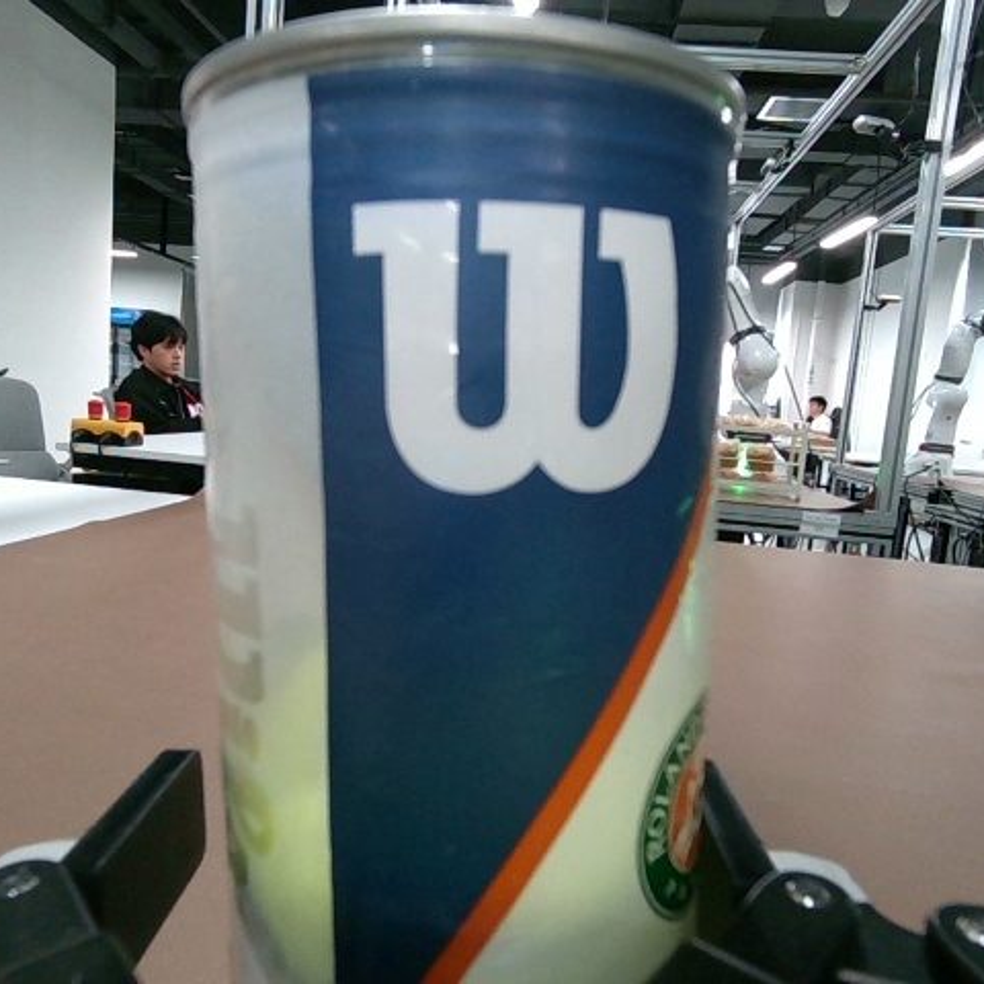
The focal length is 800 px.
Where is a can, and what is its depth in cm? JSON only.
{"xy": [462, 206], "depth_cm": 8.1}
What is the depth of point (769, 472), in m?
1.94
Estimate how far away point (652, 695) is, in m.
0.10
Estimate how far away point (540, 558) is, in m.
0.09
